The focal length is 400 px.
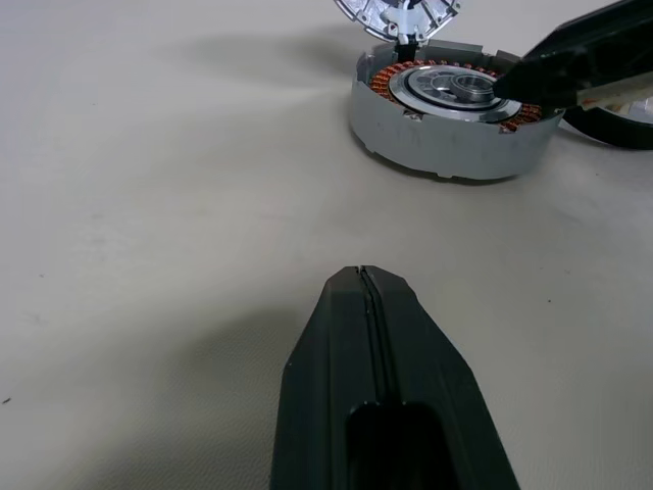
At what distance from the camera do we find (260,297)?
0.118 metres

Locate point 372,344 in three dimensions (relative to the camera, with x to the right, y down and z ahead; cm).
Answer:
(0.8, 1.6, 6.6)

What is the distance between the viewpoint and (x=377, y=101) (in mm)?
159

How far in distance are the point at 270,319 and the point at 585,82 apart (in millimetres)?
138

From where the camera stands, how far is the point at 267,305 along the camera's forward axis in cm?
11.6

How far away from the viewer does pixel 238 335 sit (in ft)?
0.356

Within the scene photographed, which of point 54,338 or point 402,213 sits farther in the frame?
point 402,213

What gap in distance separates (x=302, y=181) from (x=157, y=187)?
0.055 m

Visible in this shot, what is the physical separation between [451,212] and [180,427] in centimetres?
11.7

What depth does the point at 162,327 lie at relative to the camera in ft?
0.358

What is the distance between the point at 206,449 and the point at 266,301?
42 mm

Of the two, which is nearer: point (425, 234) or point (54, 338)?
point (54, 338)

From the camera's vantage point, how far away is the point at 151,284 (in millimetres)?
120

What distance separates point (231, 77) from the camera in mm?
222

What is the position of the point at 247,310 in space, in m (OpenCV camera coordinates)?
(-0.022, 0.018, 0.115)

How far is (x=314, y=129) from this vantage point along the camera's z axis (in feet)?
0.627

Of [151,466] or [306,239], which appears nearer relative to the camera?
[151,466]

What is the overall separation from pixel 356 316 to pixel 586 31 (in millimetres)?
134

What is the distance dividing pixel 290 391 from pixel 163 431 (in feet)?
0.152

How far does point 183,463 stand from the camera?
8.6cm

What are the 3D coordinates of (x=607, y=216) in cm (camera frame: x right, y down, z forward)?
(11.4, -1.2, 16.1)
